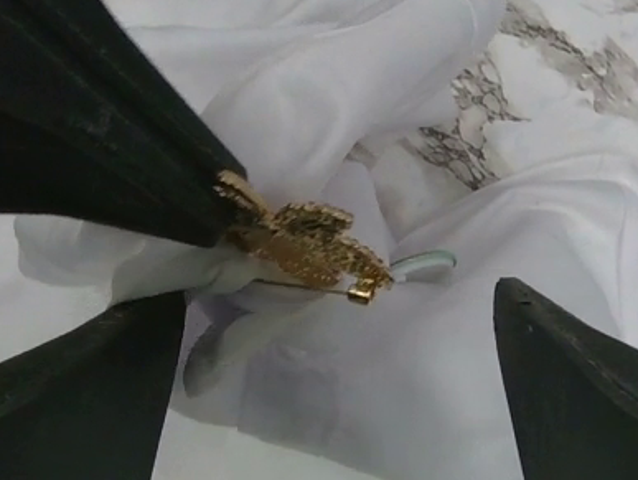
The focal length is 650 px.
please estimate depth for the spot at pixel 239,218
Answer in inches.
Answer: 4.7 inches
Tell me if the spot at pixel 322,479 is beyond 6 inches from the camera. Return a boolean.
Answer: true
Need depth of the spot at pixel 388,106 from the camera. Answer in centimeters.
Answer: 15.9 centimeters
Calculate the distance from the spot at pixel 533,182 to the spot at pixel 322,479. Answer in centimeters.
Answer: 19.0 centimeters
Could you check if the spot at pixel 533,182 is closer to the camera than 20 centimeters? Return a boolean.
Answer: false
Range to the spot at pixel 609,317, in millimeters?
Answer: 328 millimeters
